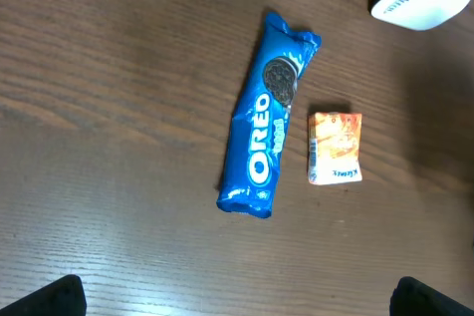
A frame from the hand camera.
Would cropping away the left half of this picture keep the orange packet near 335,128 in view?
Yes.
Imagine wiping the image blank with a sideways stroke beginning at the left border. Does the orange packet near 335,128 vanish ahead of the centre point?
No.
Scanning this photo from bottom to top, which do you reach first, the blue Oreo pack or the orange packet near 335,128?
The orange packet.
